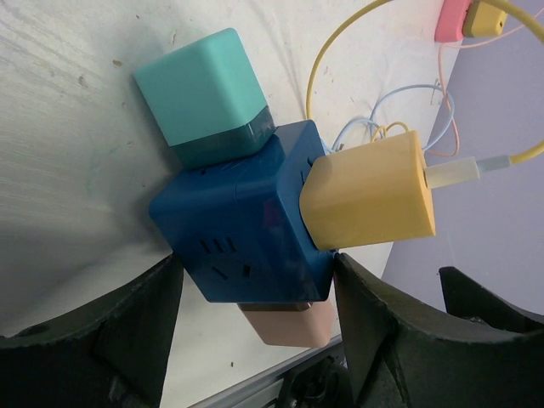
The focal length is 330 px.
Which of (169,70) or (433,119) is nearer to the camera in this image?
(169,70)

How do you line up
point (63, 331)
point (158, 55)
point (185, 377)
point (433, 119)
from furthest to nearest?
point (433, 119) > point (185, 377) > point (158, 55) > point (63, 331)

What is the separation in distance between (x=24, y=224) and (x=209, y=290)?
0.08 metres

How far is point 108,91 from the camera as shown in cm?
12.7

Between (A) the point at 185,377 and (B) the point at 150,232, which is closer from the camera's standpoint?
(B) the point at 150,232

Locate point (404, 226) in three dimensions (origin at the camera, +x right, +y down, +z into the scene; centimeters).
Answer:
(4.4, 0.7, 11.5)

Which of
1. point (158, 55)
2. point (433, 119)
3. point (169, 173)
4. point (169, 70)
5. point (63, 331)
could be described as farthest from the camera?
point (433, 119)

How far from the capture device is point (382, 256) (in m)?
0.61

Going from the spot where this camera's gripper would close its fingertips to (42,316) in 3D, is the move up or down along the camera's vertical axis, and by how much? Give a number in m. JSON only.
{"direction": "down", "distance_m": 0.019}

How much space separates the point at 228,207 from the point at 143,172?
2.17 inches

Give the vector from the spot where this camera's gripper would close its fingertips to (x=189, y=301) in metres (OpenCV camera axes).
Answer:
(-0.045, 0.033, 0.052)

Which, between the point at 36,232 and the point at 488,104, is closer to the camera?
the point at 36,232

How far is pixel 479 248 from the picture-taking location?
0.62 m

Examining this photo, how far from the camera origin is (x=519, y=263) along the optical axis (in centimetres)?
59.2

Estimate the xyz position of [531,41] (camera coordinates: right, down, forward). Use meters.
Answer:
(0.497, -0.324, 0.642)

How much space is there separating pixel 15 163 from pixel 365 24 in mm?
282

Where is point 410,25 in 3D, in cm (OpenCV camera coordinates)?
(15.6, -21.1, 38.3)

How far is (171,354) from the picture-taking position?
0.20m

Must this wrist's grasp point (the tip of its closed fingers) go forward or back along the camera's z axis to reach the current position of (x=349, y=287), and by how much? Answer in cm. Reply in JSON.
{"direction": "back", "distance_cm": 2.5}

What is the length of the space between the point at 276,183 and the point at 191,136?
0.05 metres

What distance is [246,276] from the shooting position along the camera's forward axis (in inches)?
5.54

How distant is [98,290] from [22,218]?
0.05 metres

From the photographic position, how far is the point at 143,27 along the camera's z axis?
0.13 m

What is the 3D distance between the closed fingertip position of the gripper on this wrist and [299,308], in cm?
2.9

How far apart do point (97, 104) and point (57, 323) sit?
8.2cm

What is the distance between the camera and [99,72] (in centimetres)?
12.2

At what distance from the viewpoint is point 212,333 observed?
23.1cm
